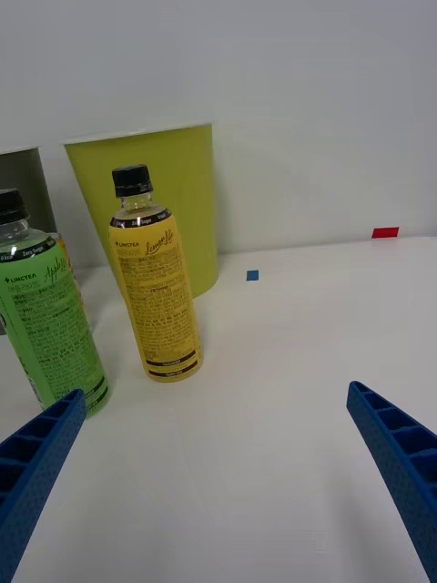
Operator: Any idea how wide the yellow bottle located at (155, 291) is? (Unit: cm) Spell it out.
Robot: Six centimetres
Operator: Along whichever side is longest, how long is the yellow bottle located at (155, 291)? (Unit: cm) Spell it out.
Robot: Twenty-one centimetres
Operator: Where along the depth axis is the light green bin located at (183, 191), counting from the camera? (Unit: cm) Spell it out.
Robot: Forty-five centimetres
